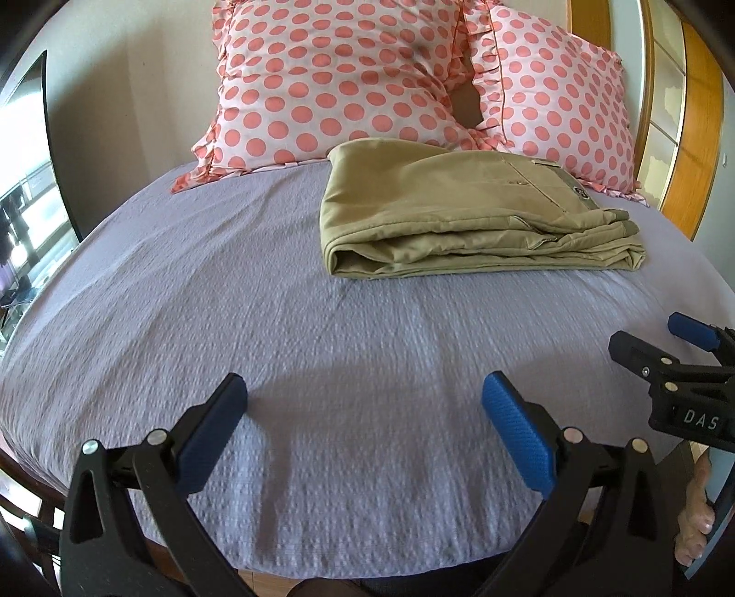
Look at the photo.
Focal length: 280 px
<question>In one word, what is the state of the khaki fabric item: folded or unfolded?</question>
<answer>Folded</answer>
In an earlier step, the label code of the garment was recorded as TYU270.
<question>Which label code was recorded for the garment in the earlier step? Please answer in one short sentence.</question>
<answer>The recorded label code was TYU270.</answer>
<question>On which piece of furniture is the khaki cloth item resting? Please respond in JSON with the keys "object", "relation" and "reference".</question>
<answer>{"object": "khaki cloth item", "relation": "on", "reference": "bed"}</answer>
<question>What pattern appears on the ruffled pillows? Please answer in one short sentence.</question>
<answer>The ruffled pillows have a polka-dot pattern.</answer>
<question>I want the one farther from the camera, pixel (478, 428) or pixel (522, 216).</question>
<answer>pixel (522, 216)</answer>
